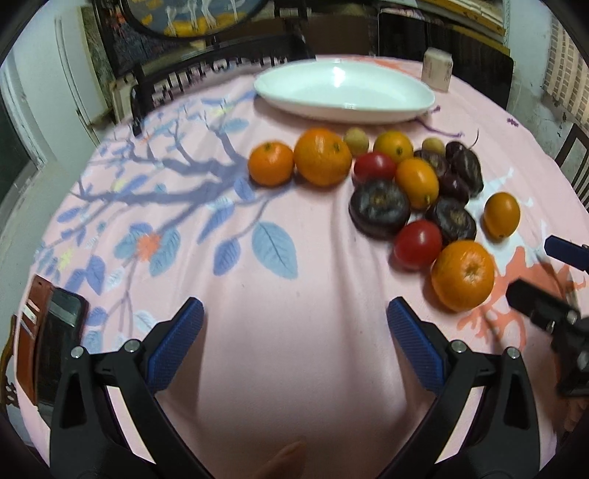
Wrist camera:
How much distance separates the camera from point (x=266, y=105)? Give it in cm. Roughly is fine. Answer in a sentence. In camera coordinates, point (x=266, y=105) has a depth of 27 cm.
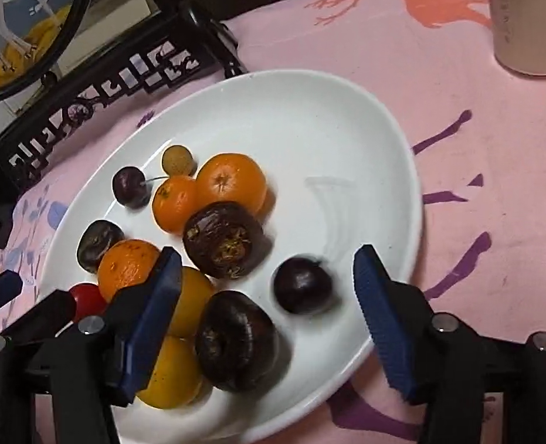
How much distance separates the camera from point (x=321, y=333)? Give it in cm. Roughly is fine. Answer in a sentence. In camera coordinates, point (x=321, y=333) has a depth of 15 cm.
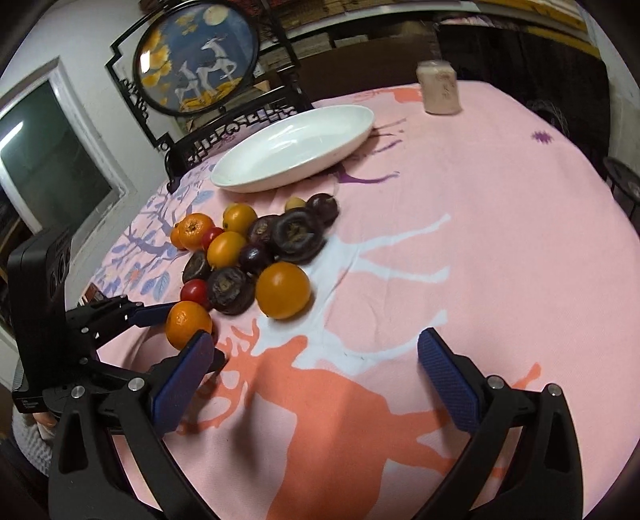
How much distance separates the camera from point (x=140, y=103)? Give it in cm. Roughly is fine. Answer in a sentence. In camera coordinates, point (x=140, y=103) has a depth of 38 cm.
